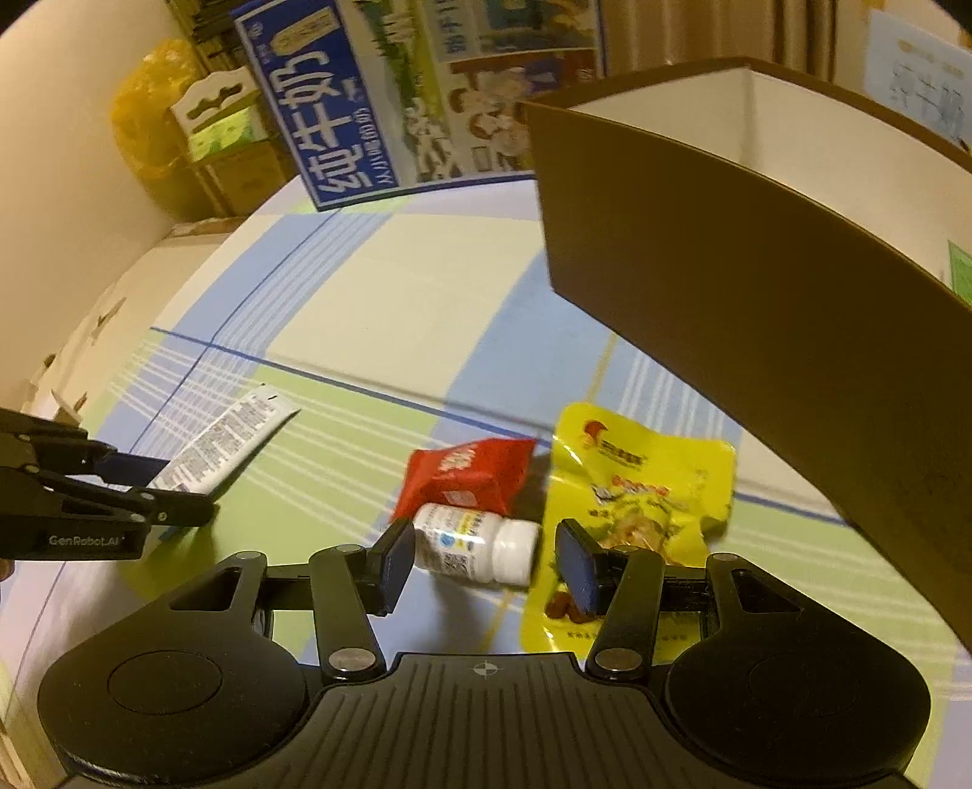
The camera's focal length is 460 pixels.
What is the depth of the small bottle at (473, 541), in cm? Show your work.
True size: about 2.6 cm
Endpoints: (466, 578), (479, 510)
Apparent size = sqrt((479 - 466)^2 + (578 - 510)^2) = 69 px
Distance = focal length * true size / apparent size = 460 * 2.6 / 69 = 17.3 cm
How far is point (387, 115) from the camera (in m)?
0.305
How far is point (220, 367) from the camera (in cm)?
29.3
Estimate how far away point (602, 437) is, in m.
0.184
